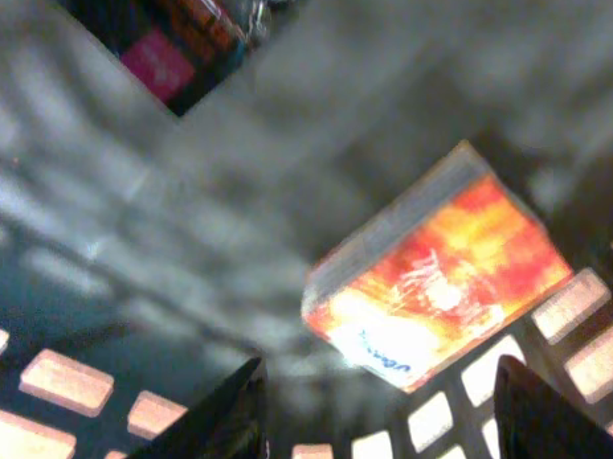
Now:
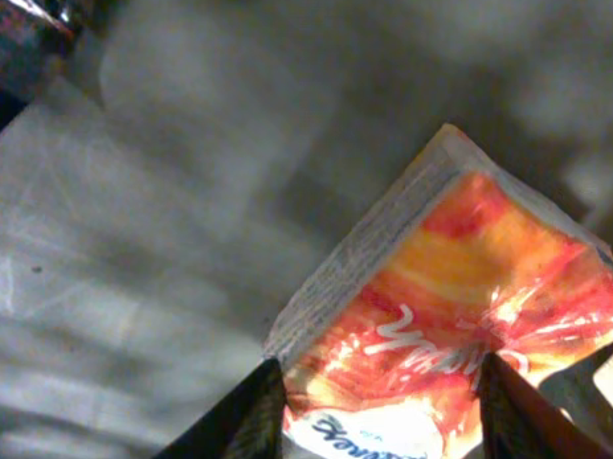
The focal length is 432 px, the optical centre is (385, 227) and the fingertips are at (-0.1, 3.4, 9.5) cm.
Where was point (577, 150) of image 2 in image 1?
[544, 163]
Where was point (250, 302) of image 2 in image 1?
[311, 235]
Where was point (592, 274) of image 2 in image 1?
[542, 244]
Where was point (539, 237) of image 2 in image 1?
[515, 217]
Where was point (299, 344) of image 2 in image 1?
[350, 271]
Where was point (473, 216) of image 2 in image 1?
[482, 198]
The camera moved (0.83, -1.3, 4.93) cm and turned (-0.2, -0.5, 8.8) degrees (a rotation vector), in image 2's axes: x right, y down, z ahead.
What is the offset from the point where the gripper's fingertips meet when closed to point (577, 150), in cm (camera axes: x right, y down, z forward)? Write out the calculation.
In image 1: (544, 163)
Lens distortion: small
With the camera's turn undone = (544, 163) rotated by (0.2, 0.5, -8.8) degrees = (537, 137)
Parallax in x = 537 − 577 = -40 px
Pixels from centre = 537 − 385 = 152 px
Depth = (focal length × move right − pixels from centre × move ahead) / parallax = (432 × 0.83 − 152 × 4.93) / (-40) = (358.56 − 749.36) / (-40) = -390.8 / (-40) = 9.8 cm
Right of the camera = (x − centre x) × depth / focal length = (577 − 385) × 9.8 / 432 = 4.4 cm
Down from the camera = (y − centre y) × depth / focal length = (150 − 227) × 9.8 / 432 = -1.7 cm
From the fingertips = (right, down, depth) − fingertips = (4.4, -1.7, 9.8) − (-0.1, 3.4, 9.5) = (4.5, -5.1, 0.3) cm
Would closing now pinch that exact spot? no
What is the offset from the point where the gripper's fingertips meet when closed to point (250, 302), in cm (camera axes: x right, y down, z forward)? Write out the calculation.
In image 1: (311, 235)
Lens distortion: small
With the camera's turn undone = (311, 235) rotated by (0.2, 0.5, -8.8) degrees = (317, 244)
Parallax in x = 317 − 250 = 67 px
Pixels from centre = 317 − 385 = -68 px
Depth = (focal length × move right − pixels from centre × move ahead) / parallax = (432 × 0.83 − (-68) × 4.93) / 67 = (358.56 − (-335.24)) / 67 = 693.8 / 67 = 10.4 cm
Right of the camera = (x − centre x) × depth / focal length = (250 − 385) × 10.4 / 432 = -3.2 cm
Down from the camera = (y − centre y) × depth / focal length = (302 − 227) × 10.4 / 432 = 1.8 cm
From the fingertips = (right, down, depth) − fingertips = (-3.2, 1.8, 10.4) − (-0.1, 3.4, 9.5) = (-3.1, -1.6, 0.9) cm
Would closing now pinch that exact spot? maybe
